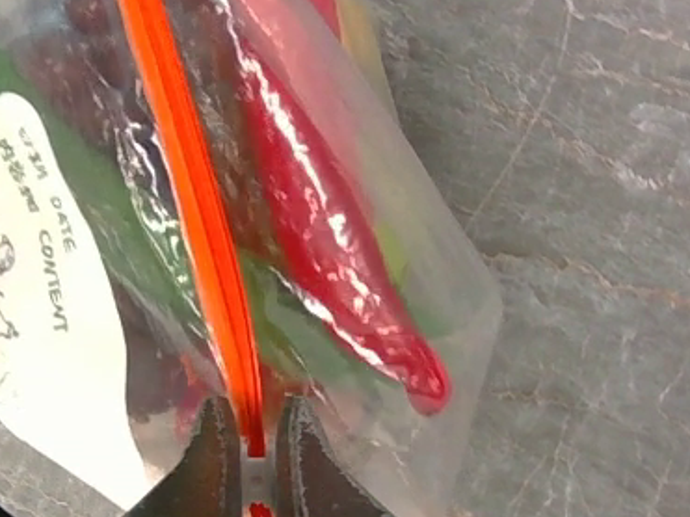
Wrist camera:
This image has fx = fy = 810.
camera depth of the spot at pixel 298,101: 7.0 in
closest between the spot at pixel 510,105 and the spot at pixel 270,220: the spot at pixel 270,220
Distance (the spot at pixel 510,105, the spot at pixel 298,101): 8.0 in
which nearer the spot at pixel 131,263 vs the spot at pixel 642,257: the spot at pixel 131,263
